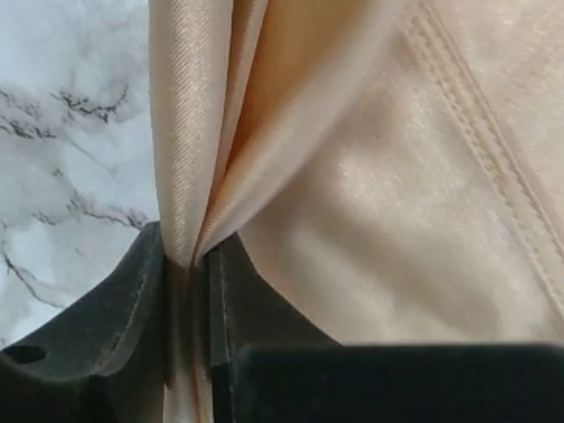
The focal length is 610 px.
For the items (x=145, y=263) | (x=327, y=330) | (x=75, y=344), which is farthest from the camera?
(x=327, y=330)

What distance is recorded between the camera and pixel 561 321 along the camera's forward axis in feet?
0.521

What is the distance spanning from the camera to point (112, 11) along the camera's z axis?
0.463 feet

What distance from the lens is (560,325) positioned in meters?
0.159

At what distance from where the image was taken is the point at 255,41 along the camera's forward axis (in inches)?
4.84

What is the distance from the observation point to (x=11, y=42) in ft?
0.486

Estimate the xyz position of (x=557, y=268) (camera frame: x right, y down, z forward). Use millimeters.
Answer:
(65, 13, 153)

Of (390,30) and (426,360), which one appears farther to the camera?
(390,30)

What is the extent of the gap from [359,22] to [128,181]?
75mm

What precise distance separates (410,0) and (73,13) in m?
0.080

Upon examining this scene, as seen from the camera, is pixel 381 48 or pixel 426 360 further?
pixel 381 48

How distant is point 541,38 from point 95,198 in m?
0.116

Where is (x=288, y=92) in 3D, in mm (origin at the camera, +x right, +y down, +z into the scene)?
(1, -24, 122)

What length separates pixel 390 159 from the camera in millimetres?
146

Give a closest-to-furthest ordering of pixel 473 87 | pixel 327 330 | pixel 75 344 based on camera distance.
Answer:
1. pixel 75 344
2. pixel 473 87
3. pixel 327 330

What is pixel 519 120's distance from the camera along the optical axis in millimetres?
139

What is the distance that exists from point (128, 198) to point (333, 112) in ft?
0.211

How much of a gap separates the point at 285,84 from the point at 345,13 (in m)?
0.018

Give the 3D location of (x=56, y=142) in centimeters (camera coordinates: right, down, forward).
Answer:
(-6.1, -1.9, 15.9)

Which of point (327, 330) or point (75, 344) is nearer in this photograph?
point (75, 344)

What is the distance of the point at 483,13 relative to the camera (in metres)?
0.131

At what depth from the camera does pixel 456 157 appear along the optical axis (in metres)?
0.145

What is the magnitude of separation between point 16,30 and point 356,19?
0.286 feet
